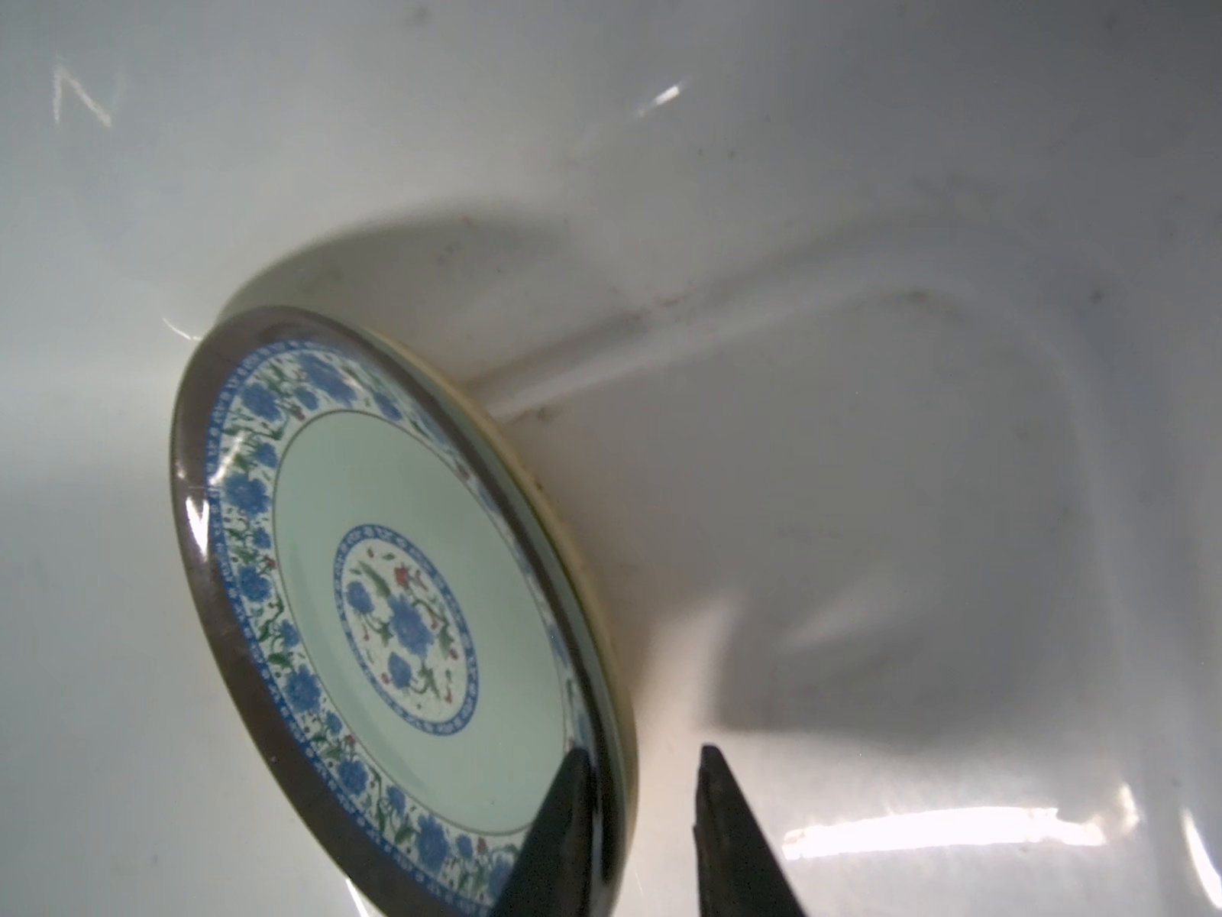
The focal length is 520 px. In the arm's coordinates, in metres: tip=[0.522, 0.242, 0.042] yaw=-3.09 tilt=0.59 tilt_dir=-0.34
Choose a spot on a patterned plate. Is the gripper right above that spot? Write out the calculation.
Patterned plate: at (417, 670)
Going straight down, the gripper lands at: (629, 775)
Error right in the image: about -0.068 m
Error up in the image: about -0.005 m (as if seen from straight overhead; perspective puts the point's pixel above the landing spot)
Image right, in the arm's axes = (cos(yaw), sin(yaw)) = (cos(-3.09), sin(-3.09)) = (-0.999, -0.052)
Image up, in the arm's axes = (-sin(yaw), cos(yaw)) = (0.052, -0.999)
Move = error right * image right + error up * image up = -0.068 * (-0.999, -0.052) + (-0.005) * (0.052, -0.999) = (0.068, 0.009) m
Goal = tip + move = (0.522, 0.242) + (0.068, 0.009) = (0.590, 0.251) m
Length of the move = sqrt(0.068^2 + 0.009^2) = 0.069 m
Lined up (within 0.02 m)? 0.069 >= 0.02, so no
